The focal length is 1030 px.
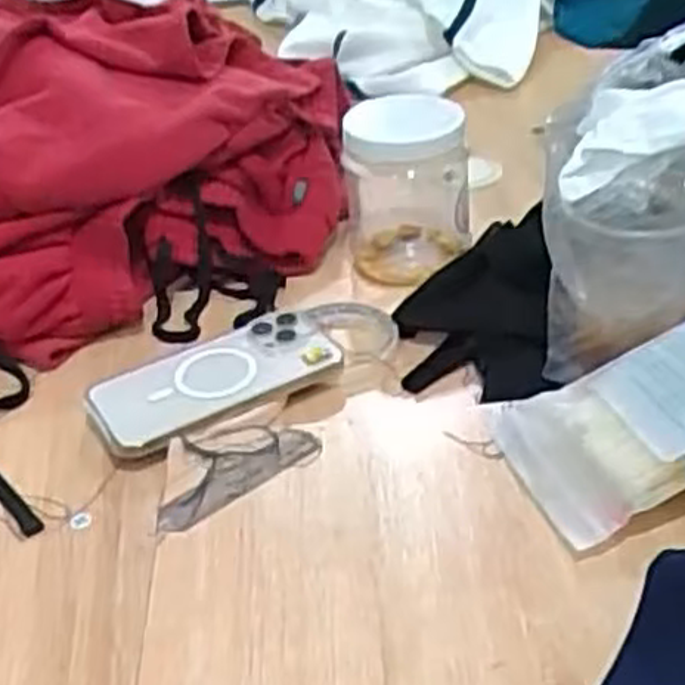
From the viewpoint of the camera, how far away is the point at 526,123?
3.673ft

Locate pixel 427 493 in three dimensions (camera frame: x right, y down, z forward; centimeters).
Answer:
(4.6, 8.1, 54.9)

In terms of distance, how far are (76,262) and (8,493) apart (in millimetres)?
185

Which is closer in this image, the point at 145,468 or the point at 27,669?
the point at 27,669

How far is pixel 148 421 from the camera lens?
0.660 meters

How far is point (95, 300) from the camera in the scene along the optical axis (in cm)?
75.2

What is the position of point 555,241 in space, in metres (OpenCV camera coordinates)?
(0.129, -0.061, 0.615)

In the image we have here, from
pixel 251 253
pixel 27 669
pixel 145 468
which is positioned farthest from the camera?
pixel 251 253

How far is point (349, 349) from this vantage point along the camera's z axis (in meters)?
0.728

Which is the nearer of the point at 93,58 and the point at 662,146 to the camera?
the point at 662,146

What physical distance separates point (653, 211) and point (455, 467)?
0.182 meters

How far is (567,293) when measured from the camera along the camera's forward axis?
0.631 m

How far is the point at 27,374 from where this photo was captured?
29.18 inches

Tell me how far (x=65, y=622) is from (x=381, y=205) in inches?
17.29

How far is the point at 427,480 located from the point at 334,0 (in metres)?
0.845

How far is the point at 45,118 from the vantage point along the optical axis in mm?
761

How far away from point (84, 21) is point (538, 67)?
50.2 centimetres

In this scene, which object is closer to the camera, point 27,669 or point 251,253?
point 27,669

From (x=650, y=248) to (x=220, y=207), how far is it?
35.5 centimetres

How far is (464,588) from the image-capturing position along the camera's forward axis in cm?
49.2

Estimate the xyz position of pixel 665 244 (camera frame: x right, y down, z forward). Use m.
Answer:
(0.186, -0.057, 0.583)

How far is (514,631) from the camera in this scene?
471 mm

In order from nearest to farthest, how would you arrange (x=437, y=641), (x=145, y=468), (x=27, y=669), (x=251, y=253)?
(x=437, y=641)
(x=27, y=669)
(x=145, y=468)
(x=251, y=253)
